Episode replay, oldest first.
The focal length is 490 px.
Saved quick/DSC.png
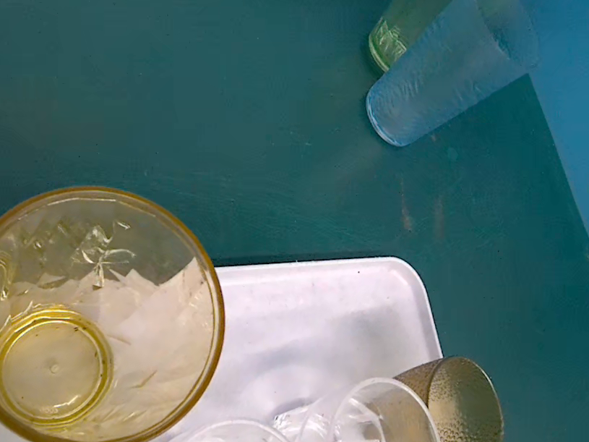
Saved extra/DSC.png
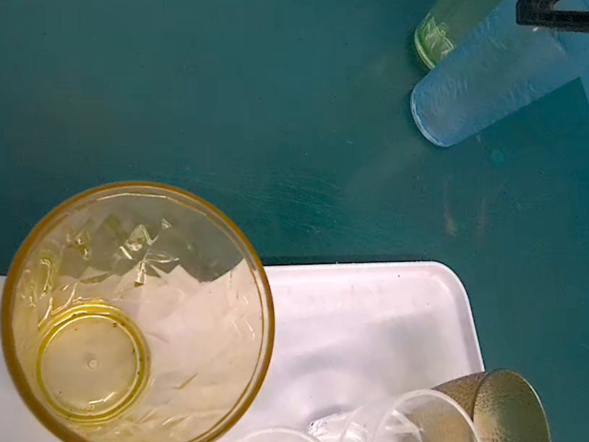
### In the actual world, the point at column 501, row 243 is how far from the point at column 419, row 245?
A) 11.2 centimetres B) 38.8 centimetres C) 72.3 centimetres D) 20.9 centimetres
A

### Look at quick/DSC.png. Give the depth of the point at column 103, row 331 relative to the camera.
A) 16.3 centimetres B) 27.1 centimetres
B

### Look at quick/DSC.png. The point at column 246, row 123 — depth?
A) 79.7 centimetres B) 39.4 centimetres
B

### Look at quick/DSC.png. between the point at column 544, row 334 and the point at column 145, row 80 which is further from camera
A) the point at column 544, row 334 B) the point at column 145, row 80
A

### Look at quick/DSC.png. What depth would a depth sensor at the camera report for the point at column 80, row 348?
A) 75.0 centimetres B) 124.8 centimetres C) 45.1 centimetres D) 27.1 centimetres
D

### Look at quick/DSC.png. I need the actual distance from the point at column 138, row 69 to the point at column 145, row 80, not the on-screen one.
0.9 centimetres.

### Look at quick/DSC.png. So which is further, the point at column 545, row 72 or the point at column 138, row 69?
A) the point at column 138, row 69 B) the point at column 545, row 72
B

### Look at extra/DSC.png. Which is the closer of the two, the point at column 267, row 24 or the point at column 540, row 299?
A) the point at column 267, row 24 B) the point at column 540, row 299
A

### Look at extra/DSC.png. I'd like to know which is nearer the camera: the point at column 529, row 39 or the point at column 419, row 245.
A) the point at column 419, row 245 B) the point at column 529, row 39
B

